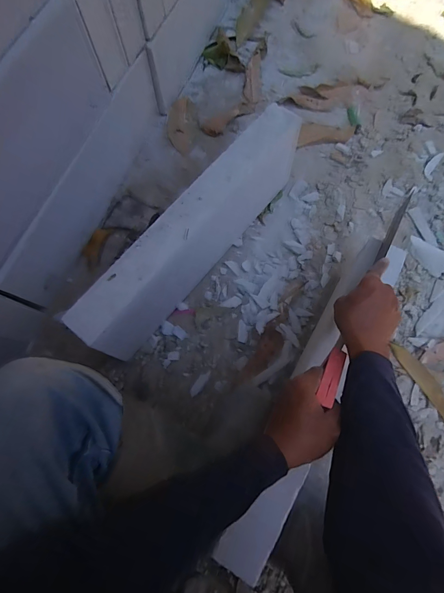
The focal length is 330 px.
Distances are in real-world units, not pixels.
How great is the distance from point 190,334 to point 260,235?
299 mm

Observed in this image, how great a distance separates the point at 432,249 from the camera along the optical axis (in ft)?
2.618

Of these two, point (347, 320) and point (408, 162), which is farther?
point (408, 162)

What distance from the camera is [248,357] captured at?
737 mm

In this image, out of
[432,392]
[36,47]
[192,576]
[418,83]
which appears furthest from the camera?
[418,83]

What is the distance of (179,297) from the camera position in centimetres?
73.5

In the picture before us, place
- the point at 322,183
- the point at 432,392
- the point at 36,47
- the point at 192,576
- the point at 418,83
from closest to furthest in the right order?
the point at 36,47, the point at 192,576, the point at 432,392, the point at 322,183, the point at 418,83

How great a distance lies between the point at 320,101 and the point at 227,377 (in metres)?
0.785

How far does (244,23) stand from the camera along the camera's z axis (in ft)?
3.200

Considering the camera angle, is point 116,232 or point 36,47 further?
point 116,232

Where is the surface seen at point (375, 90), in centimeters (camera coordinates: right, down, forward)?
(43.8, -58.7, 92.8)

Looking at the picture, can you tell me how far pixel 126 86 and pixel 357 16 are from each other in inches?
30.61

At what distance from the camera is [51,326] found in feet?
2.446

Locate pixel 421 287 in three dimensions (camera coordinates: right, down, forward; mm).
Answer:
(484, -22, 790)

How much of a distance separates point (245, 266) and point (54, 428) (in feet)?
1.760

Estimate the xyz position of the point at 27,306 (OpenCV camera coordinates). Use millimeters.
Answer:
(-405, 20, 676)

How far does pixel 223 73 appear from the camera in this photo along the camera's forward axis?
933mm

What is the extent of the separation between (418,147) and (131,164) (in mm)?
760

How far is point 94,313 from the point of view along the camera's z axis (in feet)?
1.757

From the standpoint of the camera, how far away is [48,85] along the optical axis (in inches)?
21.18

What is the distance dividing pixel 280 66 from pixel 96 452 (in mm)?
1062

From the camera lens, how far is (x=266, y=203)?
0.815m

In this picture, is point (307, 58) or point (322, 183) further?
point (307, 58)
